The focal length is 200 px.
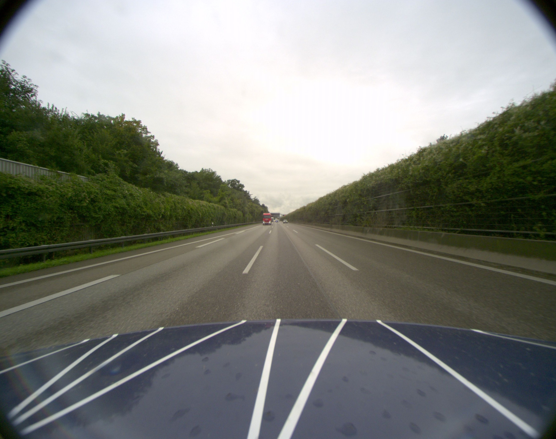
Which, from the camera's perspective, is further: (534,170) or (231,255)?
(231,255)

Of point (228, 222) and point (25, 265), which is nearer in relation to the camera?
point (25, 265)

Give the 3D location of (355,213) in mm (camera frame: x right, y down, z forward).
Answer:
(6785, -712, 17256)

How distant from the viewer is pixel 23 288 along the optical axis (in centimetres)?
548

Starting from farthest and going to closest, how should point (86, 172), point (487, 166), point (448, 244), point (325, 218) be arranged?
point (325, 218) → point (86, 172) → point (448, 244) → point (487, 166)

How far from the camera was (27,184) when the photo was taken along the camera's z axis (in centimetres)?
826

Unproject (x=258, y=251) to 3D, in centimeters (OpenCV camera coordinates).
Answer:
(-110, 159, 1048)

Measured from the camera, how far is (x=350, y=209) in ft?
59.3

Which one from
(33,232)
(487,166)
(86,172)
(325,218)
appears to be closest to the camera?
(487,166)

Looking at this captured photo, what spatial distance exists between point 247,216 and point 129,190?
54009 mm

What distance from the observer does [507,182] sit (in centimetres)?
572

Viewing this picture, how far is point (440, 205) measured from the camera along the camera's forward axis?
8.54 meters

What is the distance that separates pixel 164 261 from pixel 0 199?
21.2ft

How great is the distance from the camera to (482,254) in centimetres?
613

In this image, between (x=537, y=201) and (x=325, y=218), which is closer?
(x=537, y=201)

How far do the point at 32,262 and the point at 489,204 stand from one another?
18.8m

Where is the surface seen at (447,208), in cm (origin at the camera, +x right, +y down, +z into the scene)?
(699, -57, 808)

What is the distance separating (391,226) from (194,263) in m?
11.6

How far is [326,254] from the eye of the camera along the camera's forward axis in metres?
9.12

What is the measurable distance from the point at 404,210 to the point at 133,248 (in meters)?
16.6

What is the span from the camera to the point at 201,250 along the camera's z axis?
11.4m

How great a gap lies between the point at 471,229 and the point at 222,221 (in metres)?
36.6

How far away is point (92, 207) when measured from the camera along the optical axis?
36.9ft
